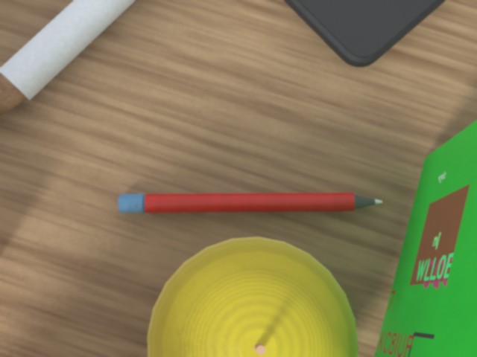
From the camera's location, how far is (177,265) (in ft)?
0.762

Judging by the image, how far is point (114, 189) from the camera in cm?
23.8

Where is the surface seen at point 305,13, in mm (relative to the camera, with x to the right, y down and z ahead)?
(29, -72, 251)

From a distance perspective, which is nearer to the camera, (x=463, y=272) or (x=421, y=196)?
(x=463, y=272)

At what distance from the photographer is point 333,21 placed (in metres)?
0.249

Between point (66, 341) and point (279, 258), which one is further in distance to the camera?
point (66, 341)

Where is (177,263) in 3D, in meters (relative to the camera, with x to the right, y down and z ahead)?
(-0.025, 0.034, 0.233)

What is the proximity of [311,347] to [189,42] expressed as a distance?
0.146m

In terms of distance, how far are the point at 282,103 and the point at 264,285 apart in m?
0.101

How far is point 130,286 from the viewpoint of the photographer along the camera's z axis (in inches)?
9.05

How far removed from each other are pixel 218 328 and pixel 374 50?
14.2cm

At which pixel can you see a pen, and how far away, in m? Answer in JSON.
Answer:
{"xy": [243, 202], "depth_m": 0.231}

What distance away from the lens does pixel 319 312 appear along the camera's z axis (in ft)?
0.563

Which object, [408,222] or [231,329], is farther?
[408,222]

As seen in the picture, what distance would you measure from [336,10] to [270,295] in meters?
0.139

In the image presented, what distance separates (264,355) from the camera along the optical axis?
0.536 ft

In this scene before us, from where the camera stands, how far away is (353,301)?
23.1 centimetres

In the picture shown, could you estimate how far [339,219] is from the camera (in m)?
0.239
